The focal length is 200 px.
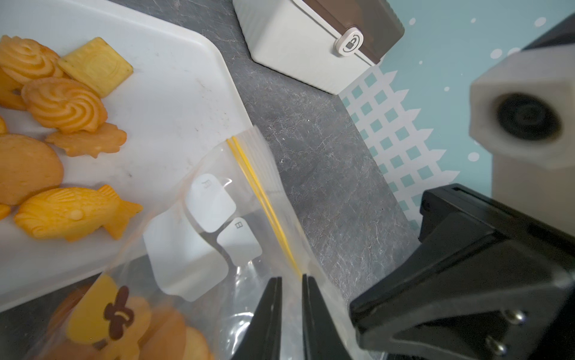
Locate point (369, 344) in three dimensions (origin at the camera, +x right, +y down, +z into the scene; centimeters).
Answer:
(3.6, 7.2, 9.1)

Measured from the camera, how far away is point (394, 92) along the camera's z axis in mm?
574

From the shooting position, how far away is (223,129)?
27.4cm

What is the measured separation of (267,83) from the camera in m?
0.399

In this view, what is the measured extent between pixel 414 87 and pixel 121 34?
2.029 ft

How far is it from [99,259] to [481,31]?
0.732m

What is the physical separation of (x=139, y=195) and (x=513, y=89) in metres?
0.242

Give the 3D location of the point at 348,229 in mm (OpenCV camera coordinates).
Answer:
(107, 93, 367)

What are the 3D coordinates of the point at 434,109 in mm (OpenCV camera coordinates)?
(373, -158, 521)

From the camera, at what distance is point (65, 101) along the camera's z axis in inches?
5.84

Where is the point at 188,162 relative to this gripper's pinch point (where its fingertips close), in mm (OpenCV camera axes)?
(-112, -63, 126)

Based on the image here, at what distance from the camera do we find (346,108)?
2.051 ft

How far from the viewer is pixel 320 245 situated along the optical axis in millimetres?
303

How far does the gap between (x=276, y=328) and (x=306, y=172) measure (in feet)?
0.977

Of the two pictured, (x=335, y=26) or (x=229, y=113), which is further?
(x=335, y=26)

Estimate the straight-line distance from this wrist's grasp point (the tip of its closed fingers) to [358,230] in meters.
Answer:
0.325

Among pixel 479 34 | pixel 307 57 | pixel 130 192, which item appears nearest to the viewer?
pixel 130 192

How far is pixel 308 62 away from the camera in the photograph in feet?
1.426

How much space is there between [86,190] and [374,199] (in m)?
0.493

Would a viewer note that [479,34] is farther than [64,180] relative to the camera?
Yes

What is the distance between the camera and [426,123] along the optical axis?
1.761ft

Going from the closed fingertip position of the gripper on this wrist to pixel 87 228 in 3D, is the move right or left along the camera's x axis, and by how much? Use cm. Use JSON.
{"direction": "left", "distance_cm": 14.3}

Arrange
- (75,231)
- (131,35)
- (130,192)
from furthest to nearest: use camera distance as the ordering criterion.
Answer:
(131,35)
(130,192)
(75,231)

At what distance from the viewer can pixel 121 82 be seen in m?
0.204

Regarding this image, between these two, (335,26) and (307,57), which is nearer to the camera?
(335,26)

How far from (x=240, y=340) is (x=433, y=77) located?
644mm

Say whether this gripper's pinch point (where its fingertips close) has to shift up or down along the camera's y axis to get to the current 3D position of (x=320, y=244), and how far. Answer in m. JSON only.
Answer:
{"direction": "down", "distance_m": 0.048}
